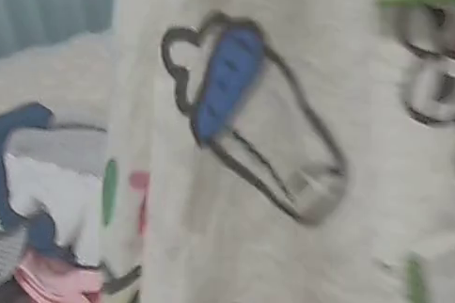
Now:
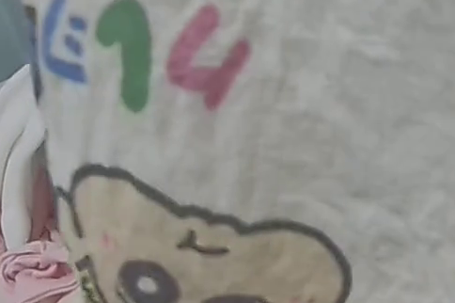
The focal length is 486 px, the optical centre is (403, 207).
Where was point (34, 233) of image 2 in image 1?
out of view
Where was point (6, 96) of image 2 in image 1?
out of view
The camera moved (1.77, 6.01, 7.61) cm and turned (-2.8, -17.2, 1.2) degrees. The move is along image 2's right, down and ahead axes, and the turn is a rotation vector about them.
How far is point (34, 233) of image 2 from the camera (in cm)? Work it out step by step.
Same point in image 1: out of view, so can't triangulate
Depth by eye ≈ 32.3 cm
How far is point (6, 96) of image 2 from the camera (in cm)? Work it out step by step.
Same point in image 1: out of view, so can't triangulate
Depth by eye ≈ 31.5 cm
